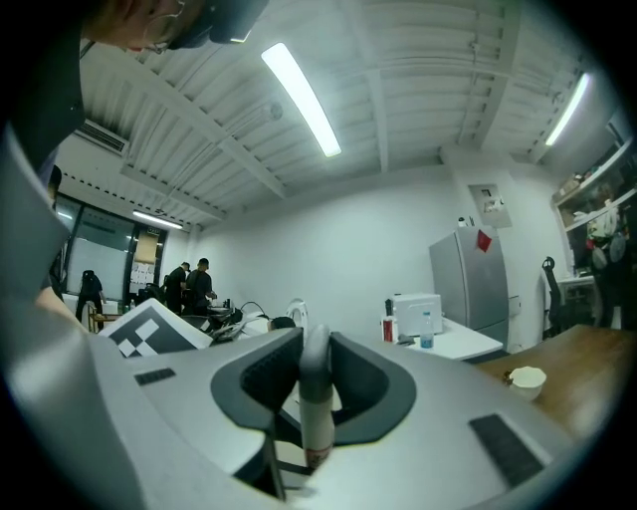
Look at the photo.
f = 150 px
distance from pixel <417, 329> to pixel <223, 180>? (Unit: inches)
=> 126.4 in
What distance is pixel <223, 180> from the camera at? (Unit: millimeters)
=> 2226 mm
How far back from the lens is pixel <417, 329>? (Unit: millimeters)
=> 799 mm
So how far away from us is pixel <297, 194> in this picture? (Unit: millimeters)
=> 2485 mm
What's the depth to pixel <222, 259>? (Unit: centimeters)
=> 291.6 cm
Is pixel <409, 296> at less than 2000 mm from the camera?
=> yes
